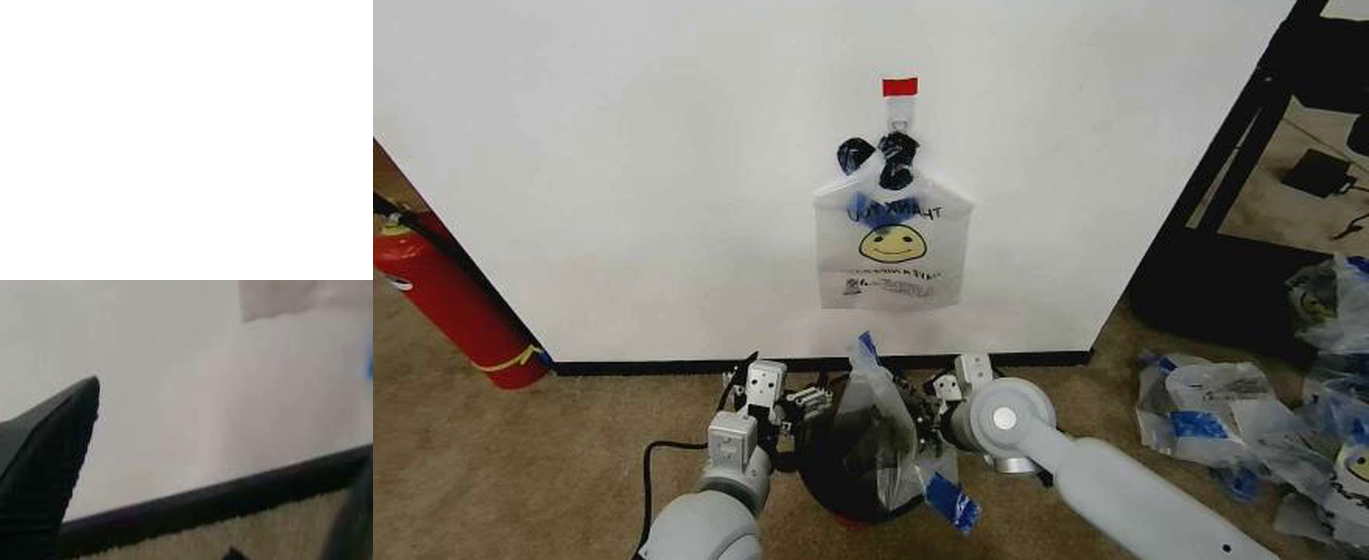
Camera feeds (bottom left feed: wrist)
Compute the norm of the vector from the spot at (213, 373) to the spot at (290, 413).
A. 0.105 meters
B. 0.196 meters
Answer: A
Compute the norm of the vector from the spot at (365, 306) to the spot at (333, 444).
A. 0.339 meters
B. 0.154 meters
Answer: B
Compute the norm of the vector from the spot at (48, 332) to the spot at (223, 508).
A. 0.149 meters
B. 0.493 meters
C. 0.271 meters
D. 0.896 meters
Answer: C
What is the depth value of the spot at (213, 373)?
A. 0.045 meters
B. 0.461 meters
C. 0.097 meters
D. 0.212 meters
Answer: B
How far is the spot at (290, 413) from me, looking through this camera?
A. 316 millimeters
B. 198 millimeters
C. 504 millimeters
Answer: C
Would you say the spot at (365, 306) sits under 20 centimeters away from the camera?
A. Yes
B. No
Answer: B
